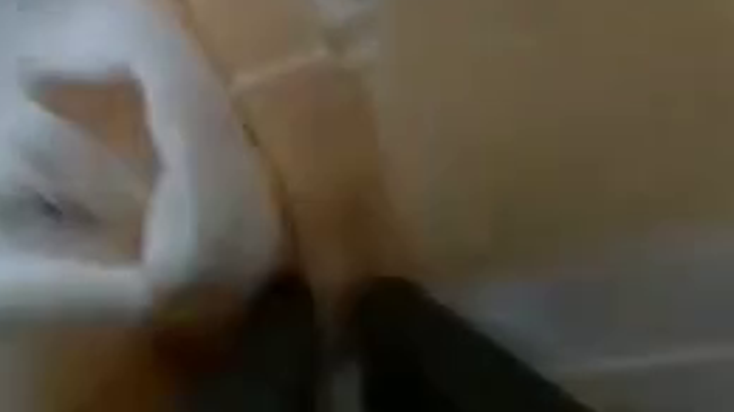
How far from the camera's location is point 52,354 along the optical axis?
10.8 cm

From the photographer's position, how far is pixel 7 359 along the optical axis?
10.8 cm

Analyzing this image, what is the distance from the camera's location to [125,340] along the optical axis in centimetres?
10.9

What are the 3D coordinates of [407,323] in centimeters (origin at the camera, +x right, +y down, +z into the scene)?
(0.4, 1.2, 9.3)

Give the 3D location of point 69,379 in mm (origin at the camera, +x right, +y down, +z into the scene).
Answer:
(-36, 21, 109)

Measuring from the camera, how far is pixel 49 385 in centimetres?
10.9

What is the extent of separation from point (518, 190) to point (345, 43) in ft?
0.102

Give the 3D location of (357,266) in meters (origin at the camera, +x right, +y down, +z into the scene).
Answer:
(-0.002, 0.008, 0.123)

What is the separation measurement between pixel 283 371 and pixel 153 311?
0.034 m

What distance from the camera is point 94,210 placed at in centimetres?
11.8

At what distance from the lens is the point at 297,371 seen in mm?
81

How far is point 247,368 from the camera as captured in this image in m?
0.080

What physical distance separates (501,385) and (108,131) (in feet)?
0.205

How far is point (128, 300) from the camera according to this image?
0.353 feet

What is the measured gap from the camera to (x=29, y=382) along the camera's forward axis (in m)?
0.108
